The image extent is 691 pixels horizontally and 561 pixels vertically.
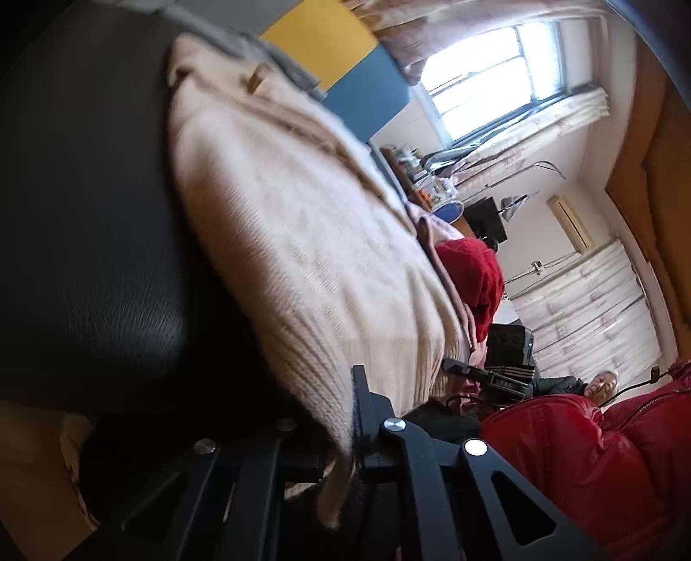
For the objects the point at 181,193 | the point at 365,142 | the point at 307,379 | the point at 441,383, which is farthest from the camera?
the point at 365,142

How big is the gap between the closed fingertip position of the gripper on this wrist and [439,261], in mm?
606

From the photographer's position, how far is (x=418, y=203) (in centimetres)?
142.4

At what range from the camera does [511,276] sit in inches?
118.72

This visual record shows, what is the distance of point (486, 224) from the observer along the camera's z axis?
2.60 m

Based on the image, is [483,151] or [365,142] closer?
[365,142]

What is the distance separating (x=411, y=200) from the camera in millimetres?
1448

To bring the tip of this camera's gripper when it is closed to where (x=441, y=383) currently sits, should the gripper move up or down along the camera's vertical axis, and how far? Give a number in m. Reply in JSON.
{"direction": "down", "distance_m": 0.072}

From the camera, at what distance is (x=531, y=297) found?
280.8cm

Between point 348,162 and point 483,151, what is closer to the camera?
point 348,162

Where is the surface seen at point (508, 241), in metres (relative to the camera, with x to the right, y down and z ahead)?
(2.211, -0.776, 2.920)

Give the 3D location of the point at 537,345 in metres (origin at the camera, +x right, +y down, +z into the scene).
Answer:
(2.550, 0.579, 2.704)

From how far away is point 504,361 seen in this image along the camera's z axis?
33.2 cm

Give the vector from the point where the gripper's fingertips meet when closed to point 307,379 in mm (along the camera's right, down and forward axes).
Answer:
(-11, -8, -42)

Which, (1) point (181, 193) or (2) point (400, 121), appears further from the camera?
(2) point (400, 121)

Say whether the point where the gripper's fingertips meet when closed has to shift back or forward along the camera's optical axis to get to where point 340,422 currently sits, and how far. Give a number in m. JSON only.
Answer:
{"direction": "back", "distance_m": 0.044}

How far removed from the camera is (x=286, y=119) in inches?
9.24

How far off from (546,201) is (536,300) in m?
1.30

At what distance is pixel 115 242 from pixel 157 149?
80 millimetres

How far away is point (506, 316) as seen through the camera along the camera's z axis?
9.809 ft

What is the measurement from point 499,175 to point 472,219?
0.79m

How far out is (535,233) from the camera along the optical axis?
104.70 inches

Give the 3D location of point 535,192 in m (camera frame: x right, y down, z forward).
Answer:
(2.189, -1.222, 2.204)

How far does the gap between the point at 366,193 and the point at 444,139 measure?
180.1 cm

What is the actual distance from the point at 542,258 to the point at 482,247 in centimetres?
298.2

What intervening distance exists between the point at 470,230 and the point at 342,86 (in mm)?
2064

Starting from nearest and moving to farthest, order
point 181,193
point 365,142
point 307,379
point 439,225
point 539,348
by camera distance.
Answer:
point 307,379
point 181,193
point 439,225
point 365,142
point 539,348
